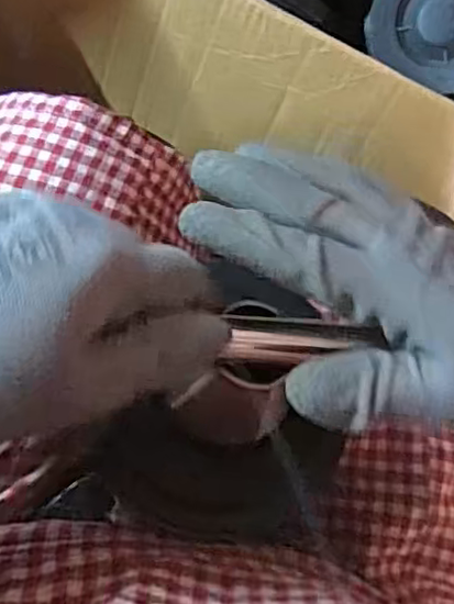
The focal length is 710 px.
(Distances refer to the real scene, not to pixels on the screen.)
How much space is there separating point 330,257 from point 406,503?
17.1 centimetres

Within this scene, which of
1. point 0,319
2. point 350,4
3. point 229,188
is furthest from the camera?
point 350,4

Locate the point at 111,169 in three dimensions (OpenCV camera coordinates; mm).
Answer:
(-60, -70, 368)

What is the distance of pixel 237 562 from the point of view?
29.5 cm

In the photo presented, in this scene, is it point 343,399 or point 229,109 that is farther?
point 229,109

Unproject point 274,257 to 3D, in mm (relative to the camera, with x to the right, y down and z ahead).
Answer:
(17, -16, 253)

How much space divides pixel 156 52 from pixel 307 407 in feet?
1.22

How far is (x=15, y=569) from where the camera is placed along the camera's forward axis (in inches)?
10.89

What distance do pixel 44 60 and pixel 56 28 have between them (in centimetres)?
3.2

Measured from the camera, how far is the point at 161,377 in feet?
0.78

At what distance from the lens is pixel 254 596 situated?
26.1 cm

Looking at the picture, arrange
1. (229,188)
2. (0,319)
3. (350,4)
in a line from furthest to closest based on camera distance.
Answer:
(350,4), (229,188), (0,319)

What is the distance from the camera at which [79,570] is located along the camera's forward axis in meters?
0.27

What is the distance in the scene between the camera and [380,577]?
368 mm

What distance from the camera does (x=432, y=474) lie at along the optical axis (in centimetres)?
37.0

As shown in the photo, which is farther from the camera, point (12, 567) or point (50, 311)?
point (12, 567)

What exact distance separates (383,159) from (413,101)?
0.05 m

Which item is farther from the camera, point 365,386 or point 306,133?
point 306,133

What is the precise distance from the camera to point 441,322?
0.820 feet

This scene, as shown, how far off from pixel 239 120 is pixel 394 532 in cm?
32.8

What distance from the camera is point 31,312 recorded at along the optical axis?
21.4 centimetres

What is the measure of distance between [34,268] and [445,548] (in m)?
0.27

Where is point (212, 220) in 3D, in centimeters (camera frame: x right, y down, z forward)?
(-0.5, -3.0, 25.5)
